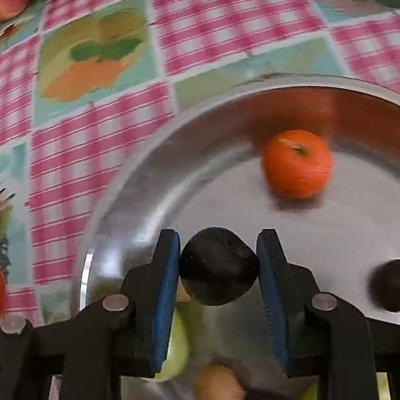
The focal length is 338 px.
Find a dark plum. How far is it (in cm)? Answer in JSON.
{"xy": [219, 273], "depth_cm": 10.7}
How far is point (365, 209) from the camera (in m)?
0.170
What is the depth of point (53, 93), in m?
0.257
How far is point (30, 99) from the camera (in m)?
0.261
